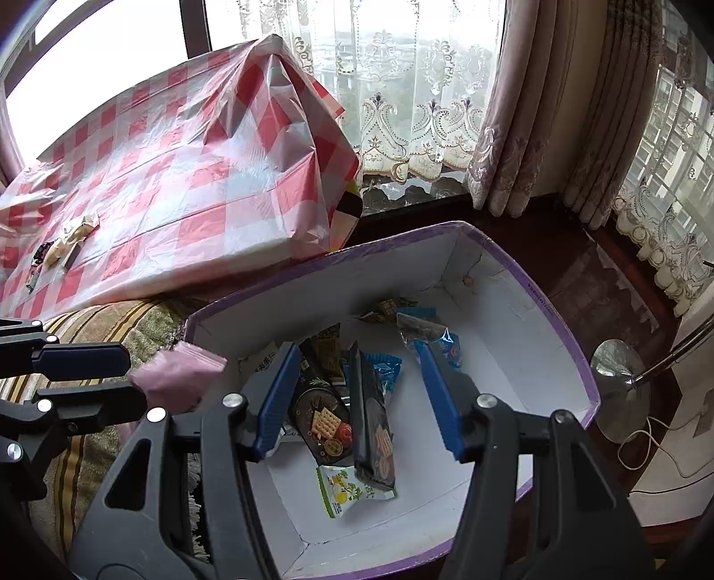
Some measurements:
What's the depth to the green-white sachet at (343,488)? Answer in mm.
roughly 198 millimetres
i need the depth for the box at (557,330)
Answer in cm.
roughly 20.6 centimetres
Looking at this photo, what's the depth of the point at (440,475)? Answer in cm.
roughly 21.6 centimetres
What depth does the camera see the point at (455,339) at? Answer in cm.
roughly 27.8 centimetres
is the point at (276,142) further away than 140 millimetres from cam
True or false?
true
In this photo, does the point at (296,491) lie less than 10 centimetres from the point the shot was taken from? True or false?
false
